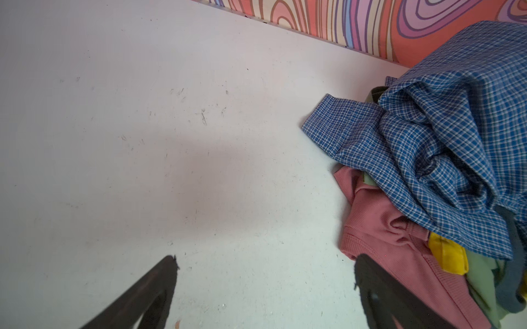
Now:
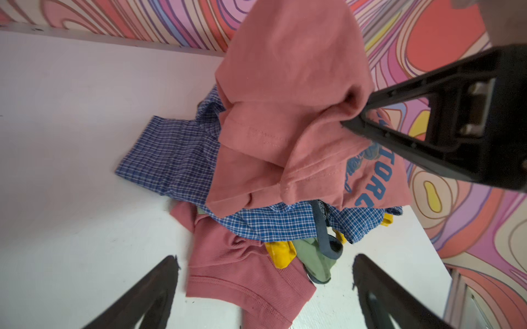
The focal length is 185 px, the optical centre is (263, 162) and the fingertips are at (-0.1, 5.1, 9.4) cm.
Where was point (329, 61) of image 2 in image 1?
out of view
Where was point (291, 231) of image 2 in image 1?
[476, 239]
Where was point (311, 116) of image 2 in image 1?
out of view
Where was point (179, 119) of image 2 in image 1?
[351, 99]
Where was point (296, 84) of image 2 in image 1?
out of view
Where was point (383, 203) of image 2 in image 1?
out of view
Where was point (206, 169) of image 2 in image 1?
[380, 144]
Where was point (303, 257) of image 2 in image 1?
[477, 280]
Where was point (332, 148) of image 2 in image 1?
out of view
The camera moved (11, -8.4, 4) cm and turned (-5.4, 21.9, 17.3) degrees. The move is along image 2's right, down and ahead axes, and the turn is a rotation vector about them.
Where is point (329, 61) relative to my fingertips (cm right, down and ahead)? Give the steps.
In image 1: out of view, so can't triangulate
Depth ≈ 11.8 cm
Right of the camera ≈ 4.2 cm
Down from the camera ≈ -6.1 cm
From the fingertips = (right, down, depth) − fingertips = (4.2, -6.1, 11.8) − (-0.1, 5.1, 9.4) = (4.3, -11.2, 2.4) cm
Between the fingers? no
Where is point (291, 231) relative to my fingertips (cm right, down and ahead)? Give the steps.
In image 1: (476, 239)
Lens distortion: small
Without the rotation = (476, 239) rotated by (5.4, -21.9, -17.3) degrees = (363, 163)
Parallax in x = 363 − 291 = 72 px
Pixels from centre = 363 − 263 = 100 px
Depth = (focal length × move right − pixels from centre × move ahead) ÷ parallax = (185 × 11 − 100 × 4) ÷ 72 = (2035 − 400) ÷ 72 = 1635 ÷ 72 = 22.7 cm
Right of the camera ≈ 3.4 cm
Down from the camera ≈ 8.0 cm
From the fingertips = (right, down, depth) − fingertips = (3.4, 8.0, 22.7) − (-0.1, 5.1, 9.4) = (3.5, 2.9, 13.3) cm
Between the fingers? no
